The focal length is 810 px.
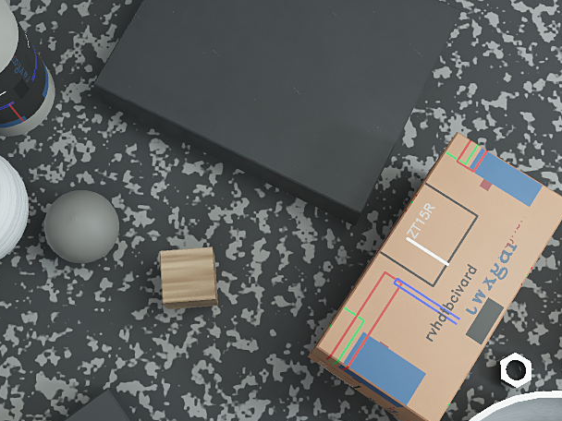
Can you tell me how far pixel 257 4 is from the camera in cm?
46.1

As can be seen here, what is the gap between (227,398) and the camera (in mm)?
437

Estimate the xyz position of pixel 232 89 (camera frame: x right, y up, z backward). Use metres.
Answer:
(-0.027, 0.067, -0.448)

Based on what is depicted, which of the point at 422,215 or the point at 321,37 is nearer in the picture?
the point at 422,215

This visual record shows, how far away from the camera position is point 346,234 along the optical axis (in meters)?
0.461

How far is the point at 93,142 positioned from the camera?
18.50 inches

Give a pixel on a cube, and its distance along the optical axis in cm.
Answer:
(189,278), 42.4 cm

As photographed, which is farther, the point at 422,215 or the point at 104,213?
the point at 104,213

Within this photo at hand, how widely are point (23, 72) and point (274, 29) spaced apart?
5.47 inches

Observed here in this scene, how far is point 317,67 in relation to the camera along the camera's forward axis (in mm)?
452

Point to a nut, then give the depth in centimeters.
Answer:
(522, 365), 44.0 centimeters

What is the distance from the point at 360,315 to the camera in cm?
37.7

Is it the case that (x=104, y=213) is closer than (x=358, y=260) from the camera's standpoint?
Yes

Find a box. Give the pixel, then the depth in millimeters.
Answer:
[282,78], 450 millimeters

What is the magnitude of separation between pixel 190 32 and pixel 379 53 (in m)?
0.106

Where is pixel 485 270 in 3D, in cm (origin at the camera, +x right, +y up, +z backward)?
(9.6, -2.8, -38.4)

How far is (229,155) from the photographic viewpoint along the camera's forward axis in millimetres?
449

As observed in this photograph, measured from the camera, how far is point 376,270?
0.383 metres

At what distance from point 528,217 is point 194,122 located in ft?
0.591

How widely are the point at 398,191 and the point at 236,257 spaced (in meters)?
0.100
